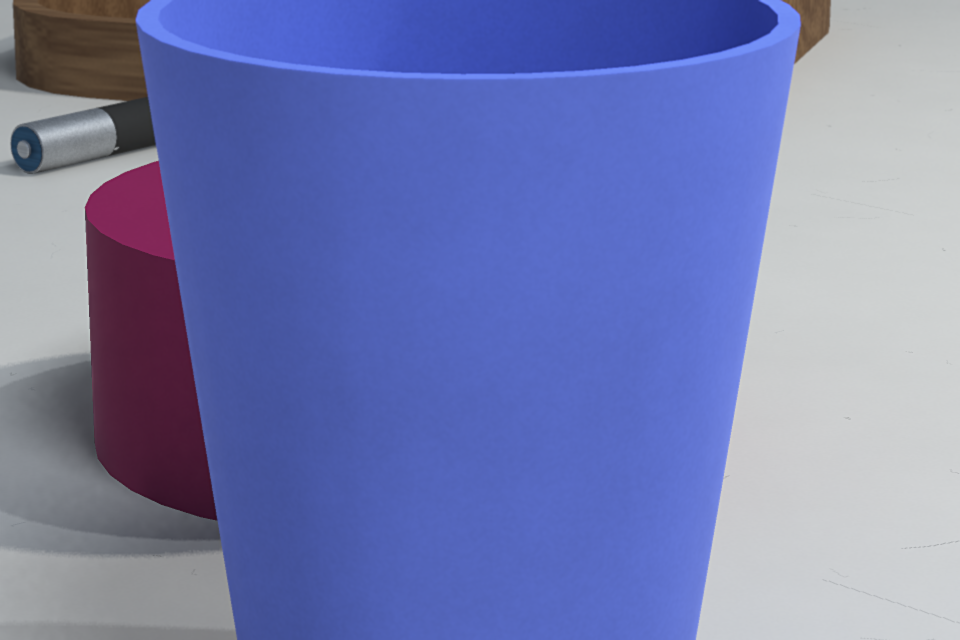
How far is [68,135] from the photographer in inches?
28.47

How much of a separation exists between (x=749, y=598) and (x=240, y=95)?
0.155m

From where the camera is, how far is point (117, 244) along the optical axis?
1.549 ft

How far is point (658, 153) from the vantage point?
0.325 meters

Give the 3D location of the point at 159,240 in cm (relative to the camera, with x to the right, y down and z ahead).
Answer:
(-5.9, -1.5, 47.3)

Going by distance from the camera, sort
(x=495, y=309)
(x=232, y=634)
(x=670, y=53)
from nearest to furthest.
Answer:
1. (x=495, y=309)
2. (x=670, y=53)
3. (x=232, y=634)

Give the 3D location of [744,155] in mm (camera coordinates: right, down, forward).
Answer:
(35, -22, 338)

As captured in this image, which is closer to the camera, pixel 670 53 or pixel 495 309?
pixel 495 309

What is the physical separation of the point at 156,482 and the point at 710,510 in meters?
0.146

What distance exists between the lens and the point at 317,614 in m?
0.352

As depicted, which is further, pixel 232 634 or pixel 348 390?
pixel 232 634

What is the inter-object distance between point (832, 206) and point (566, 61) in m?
0.305

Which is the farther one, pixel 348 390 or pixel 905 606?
pixel 905 606

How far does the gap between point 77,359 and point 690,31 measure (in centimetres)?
21.9

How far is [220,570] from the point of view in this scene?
44.7 centimetres

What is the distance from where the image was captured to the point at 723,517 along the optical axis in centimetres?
47.3

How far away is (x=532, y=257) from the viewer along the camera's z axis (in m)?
0.324

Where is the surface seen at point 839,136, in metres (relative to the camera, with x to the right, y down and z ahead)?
(0.108, -0.055, 0.772)

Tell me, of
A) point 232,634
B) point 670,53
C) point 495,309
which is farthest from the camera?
point 232,634

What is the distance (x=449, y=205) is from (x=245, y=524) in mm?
63

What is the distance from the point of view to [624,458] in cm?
34.2

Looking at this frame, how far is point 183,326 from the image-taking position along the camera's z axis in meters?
0.463
